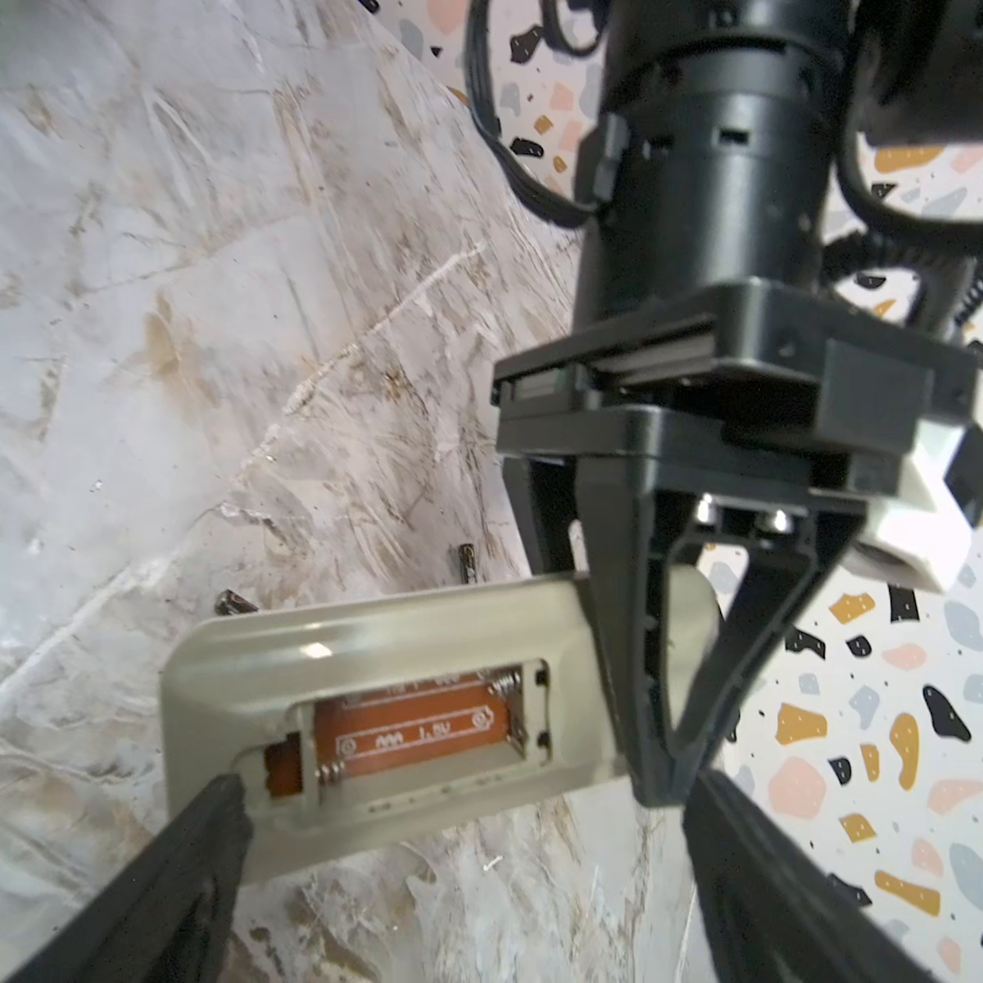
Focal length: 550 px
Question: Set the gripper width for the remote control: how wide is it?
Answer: 0.047 m

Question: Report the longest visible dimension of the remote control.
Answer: 0.089 m

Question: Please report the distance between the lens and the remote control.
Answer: 0.106 m

